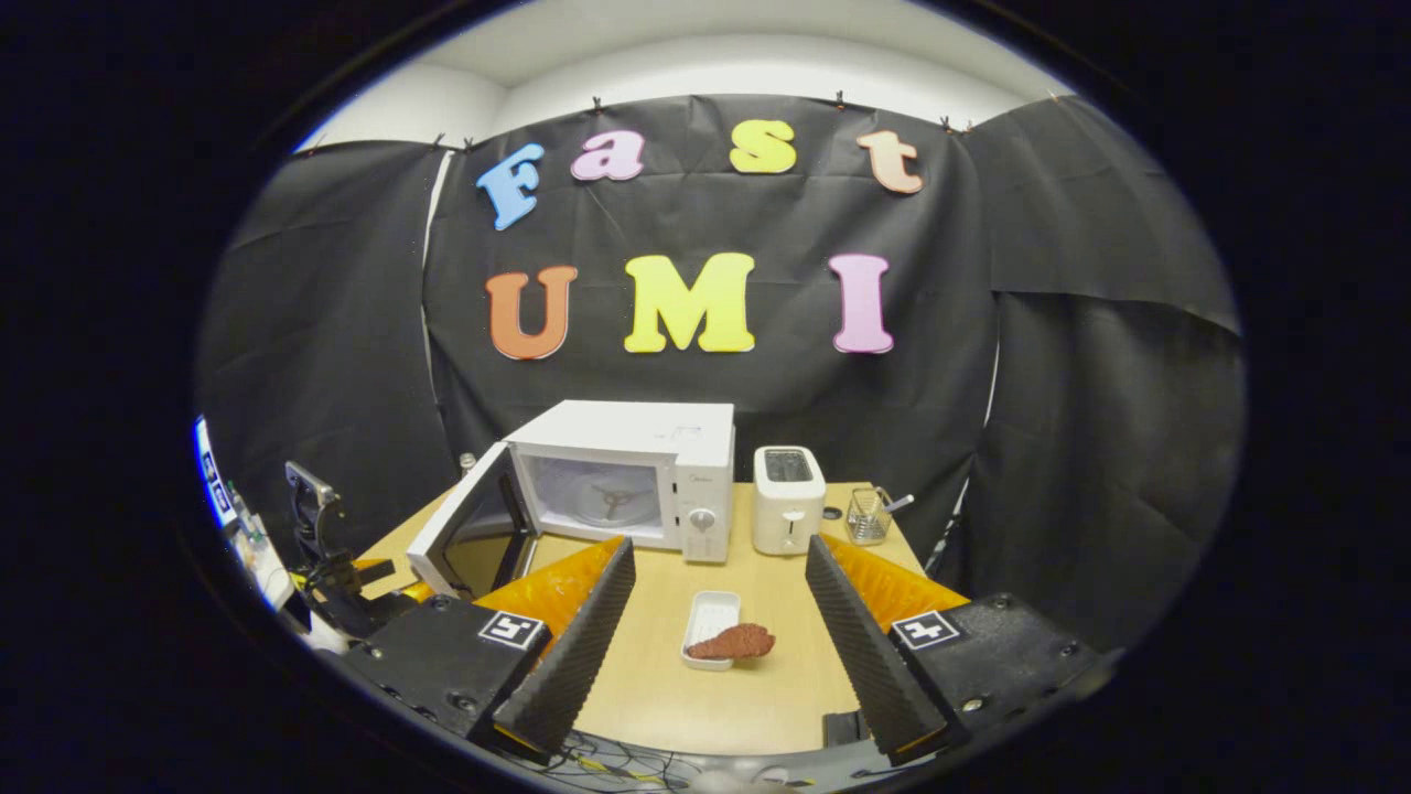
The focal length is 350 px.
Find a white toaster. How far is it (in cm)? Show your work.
Position in the image: (790, 486)
Endpoints: (754, 499), (824, 500)
Size in pixels = √((824 - 754)² + (500 - 499)²) = 70 px
Real size ≈ 12.2 cm
Depth = focal length × real size / size in pixels = 350 × 12.2 / 70 = 61.0 cm
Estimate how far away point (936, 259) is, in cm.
77.1
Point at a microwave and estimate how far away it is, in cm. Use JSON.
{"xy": [658, 478], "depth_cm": 55.5}
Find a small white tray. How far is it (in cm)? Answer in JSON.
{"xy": [712, 604], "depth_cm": 47.3}
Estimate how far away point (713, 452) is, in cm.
53.9
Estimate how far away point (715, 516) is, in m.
0.542
